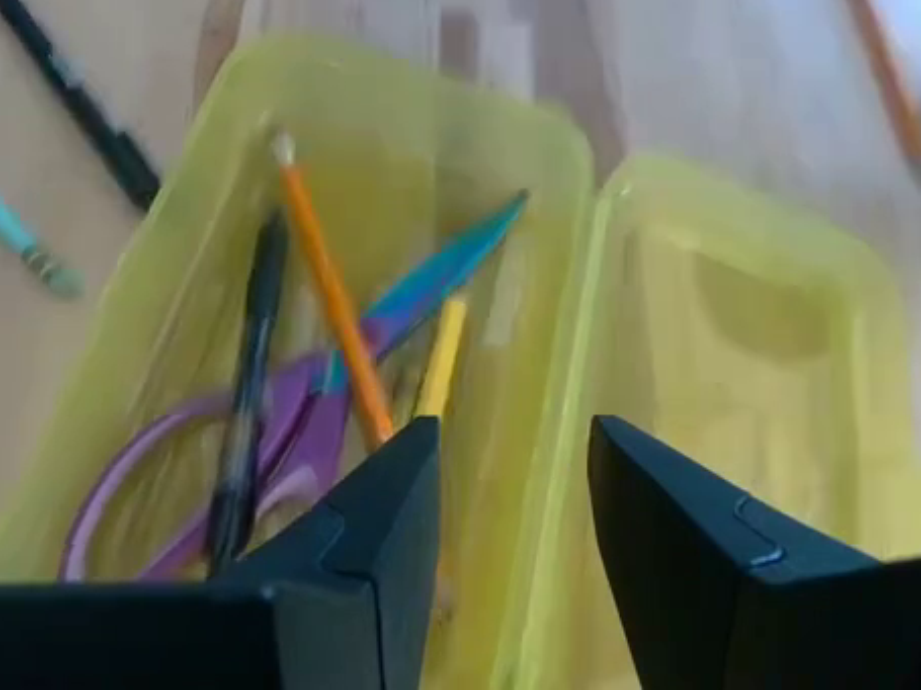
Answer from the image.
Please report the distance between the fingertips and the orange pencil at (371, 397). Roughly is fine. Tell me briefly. Looks like 0.11m.
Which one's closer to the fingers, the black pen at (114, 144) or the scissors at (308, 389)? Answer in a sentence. The scissors are the nearer one.
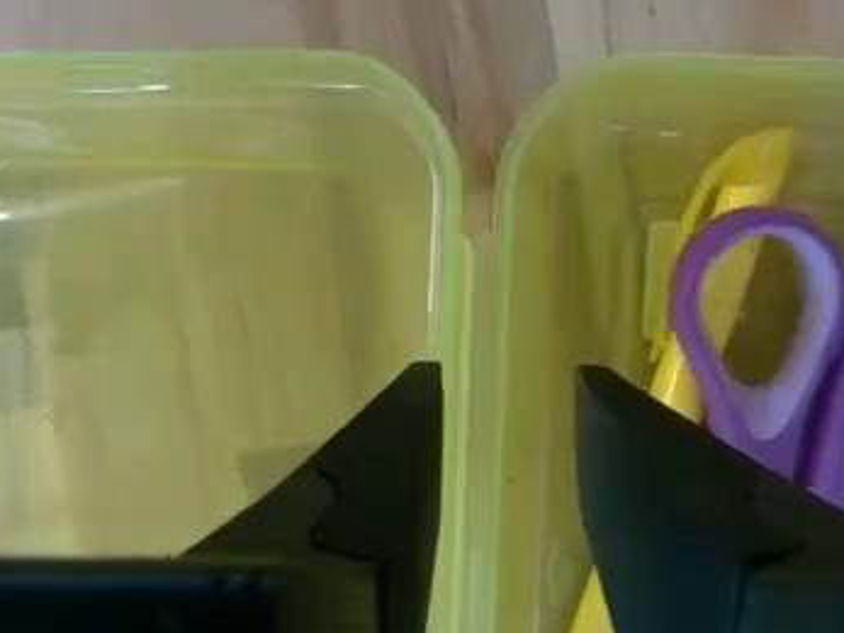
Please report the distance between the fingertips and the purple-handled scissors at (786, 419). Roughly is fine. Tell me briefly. Looks like 0.08m.
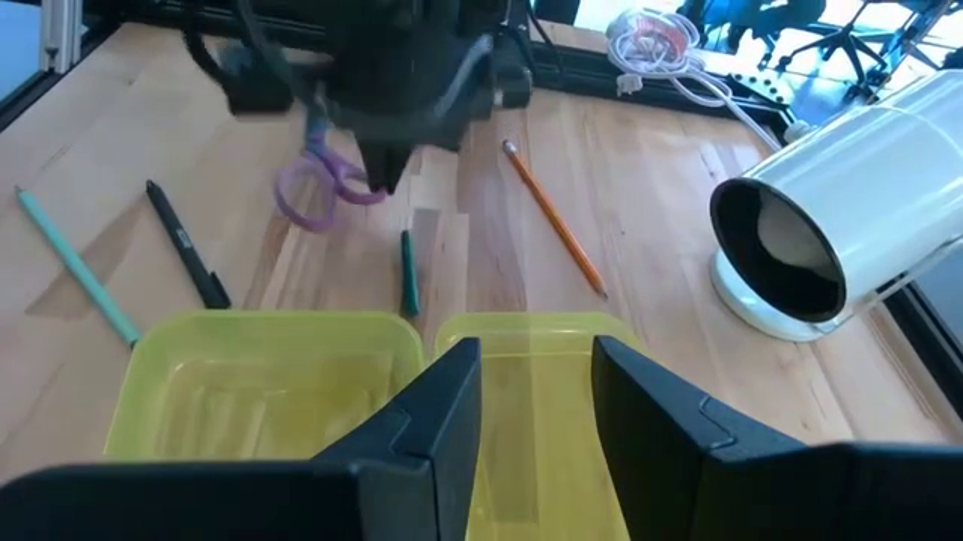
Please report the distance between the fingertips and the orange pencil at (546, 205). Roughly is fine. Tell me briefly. Looks like 0.32m.
